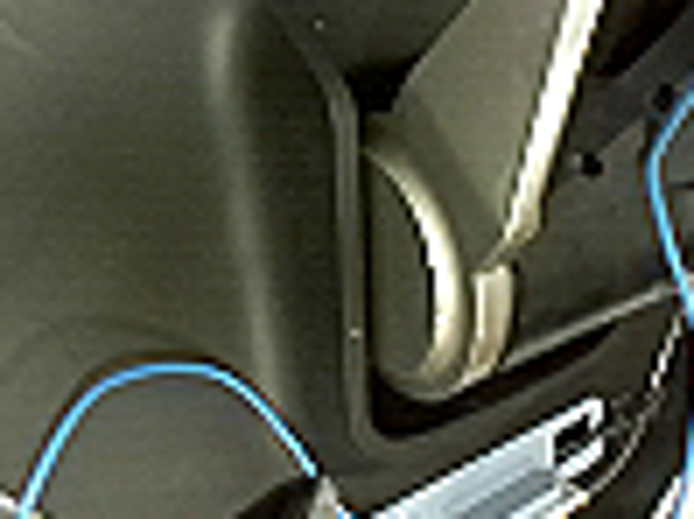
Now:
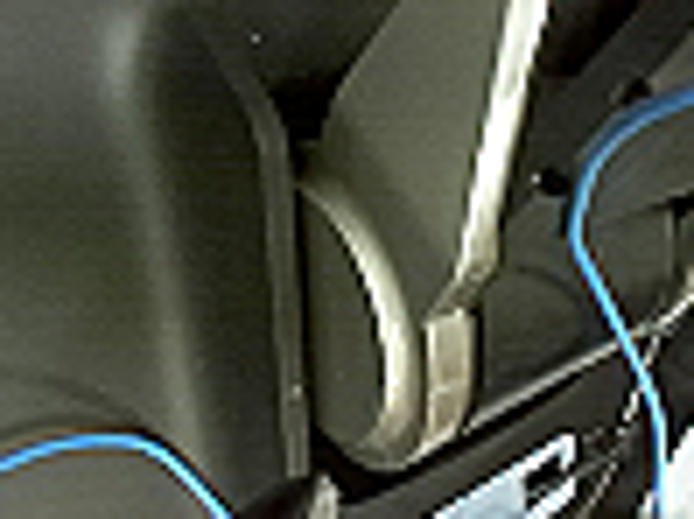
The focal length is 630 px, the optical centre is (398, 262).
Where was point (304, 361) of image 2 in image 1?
[365, 303]
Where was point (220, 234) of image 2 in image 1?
[297, 195]
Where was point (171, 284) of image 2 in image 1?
[253, 238]
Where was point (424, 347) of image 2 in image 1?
[472, 297]
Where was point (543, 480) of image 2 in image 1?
[573, 438]
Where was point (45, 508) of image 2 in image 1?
[147, 426]
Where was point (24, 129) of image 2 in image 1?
[140, 103]
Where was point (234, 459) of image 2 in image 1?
[301, 394]
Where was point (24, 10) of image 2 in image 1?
[143, 4]
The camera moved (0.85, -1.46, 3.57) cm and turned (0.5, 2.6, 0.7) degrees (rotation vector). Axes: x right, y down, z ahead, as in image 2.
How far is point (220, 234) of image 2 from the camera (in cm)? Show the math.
Match in image 1: (297, 195)
Lens distortion: small
Corrected for the turn = (297, 195) rotated by (-0.5, -2.6, -0.7) degrees = (267, 201)
Parallax in x = 267 − 220 = 47 px
Pixels from centre = 267 − 398 = -131 px
Depth = (focal length × move right − pixels from centre × move ahead) / parallax = (630 × 0.85 − (-131) × 3.57) / 47 = (535.5 − (-467.67)) / 47 = 1003.17 / 47 = 21.3 cm
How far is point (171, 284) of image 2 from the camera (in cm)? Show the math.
Match in image 1: (253, 238)
Lens distortion: small
Corrected for the turn = (253, 238) rotated by (-0.5, -2.6, -0.7) degrees = (222, 245)
Parallax in x = 222 − 171 = 51 px
Pixels from centre = 222 − 398 = -176 px
Depth = (focal length × move right − pixels from centre × move ahead) / parallax = (630 × 0.85 − (-176) × 3.57) / 51 = (535.5 − (-628.32)) / 51 = 1163.82 / 51 = 22.8 cm
